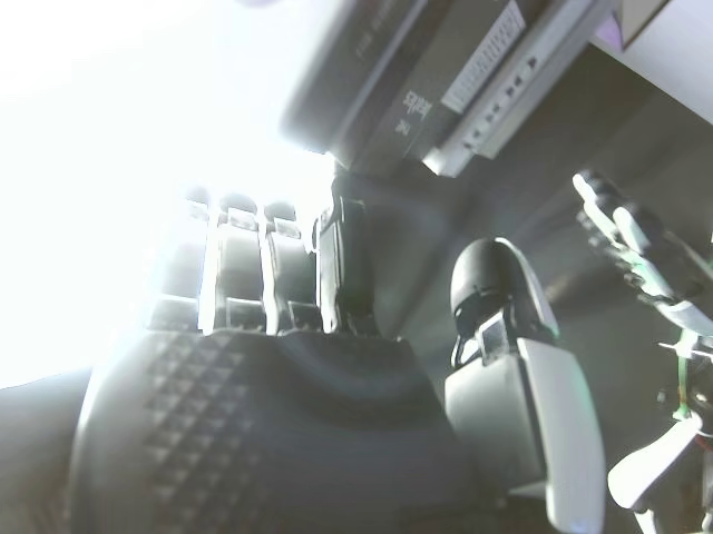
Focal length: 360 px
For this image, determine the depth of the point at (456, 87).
It's roughly 19.3 centimetres from the lens.
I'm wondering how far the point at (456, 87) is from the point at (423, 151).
Looks like 4.2 centimetres.
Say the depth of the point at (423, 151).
Looks like 22.4 centimetres.
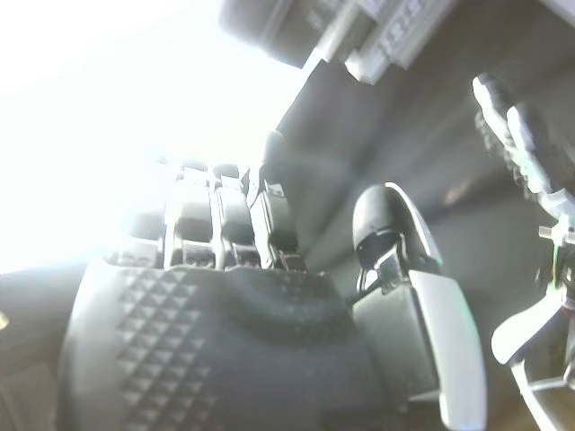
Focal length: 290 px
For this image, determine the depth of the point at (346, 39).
It's roughly 19.2 centimetres from the lens.
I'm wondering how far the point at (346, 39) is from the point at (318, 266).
Looks like 82.8 centimetres.
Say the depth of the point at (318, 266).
Looks like 97.9 centimetres.
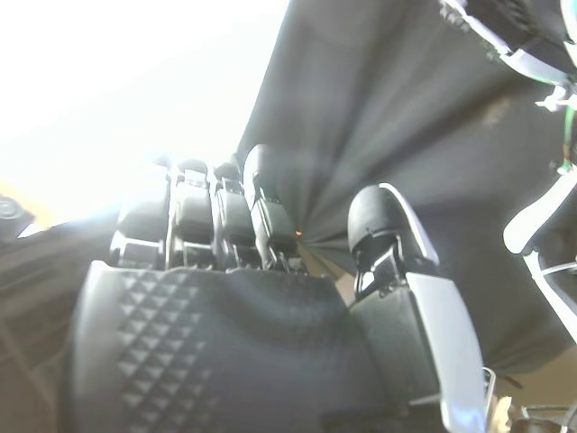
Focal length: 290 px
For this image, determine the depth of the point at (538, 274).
It's roughly 48.8 centimetres from the lens.
